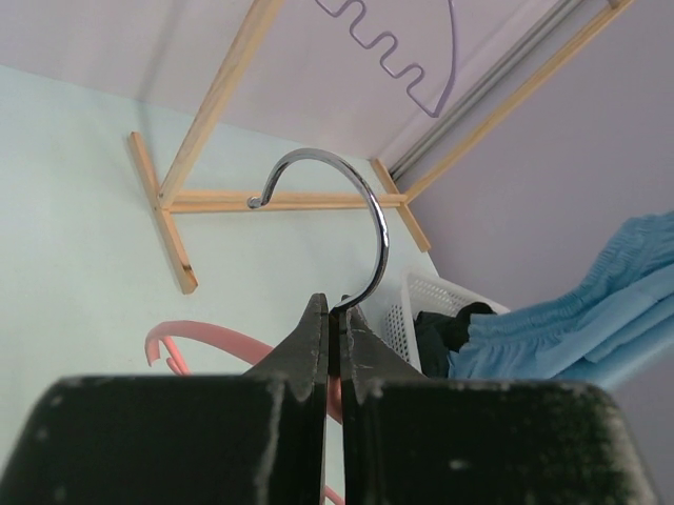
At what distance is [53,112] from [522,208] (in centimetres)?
86.8

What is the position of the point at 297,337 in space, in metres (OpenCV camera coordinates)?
(-0.011, 0.020, 0.102)

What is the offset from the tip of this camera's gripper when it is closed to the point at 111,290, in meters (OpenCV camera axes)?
(-0.277, 0.025, 0.347)

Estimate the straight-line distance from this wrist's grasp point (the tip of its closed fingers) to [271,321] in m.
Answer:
0.479

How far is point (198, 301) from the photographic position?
0.558m

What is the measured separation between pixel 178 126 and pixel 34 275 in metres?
0.365

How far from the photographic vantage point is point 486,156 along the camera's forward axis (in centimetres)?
95.4

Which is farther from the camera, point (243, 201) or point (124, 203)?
point (243, 201)

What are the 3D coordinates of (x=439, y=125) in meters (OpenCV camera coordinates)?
(0.250, -0.328, 1.034)

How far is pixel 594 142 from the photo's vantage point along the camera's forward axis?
0.788 m

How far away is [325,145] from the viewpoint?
0.963 metres

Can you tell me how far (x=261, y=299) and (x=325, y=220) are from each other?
10.17 inches

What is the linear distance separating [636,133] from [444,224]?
42.7cm

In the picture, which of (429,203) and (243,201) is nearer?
(243,201)

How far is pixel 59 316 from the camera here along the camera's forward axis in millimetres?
448

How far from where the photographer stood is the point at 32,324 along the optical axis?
429mm

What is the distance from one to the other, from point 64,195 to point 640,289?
698mm

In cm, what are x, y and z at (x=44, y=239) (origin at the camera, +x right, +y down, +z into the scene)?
(-35.1, -1.9, 48.3)

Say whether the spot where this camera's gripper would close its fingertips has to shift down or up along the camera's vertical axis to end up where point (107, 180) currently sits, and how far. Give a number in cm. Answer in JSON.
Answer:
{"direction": "up", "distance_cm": 12.4}

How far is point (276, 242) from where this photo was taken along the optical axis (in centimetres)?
70.5

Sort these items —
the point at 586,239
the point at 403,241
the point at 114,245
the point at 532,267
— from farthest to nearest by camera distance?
the point at 403,241 > the point at 532,267 > the point at 586,239 > the point at 114,245

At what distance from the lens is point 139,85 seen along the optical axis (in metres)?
0.671

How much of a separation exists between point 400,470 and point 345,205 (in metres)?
0.857

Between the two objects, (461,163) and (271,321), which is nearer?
(271,321)

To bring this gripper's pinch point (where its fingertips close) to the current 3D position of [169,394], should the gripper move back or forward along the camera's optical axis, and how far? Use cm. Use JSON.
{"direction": "back", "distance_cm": 11.5}

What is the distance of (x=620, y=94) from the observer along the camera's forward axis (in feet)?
2.484

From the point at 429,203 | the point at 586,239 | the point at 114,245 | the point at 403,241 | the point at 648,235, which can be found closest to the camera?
the point at 648,235
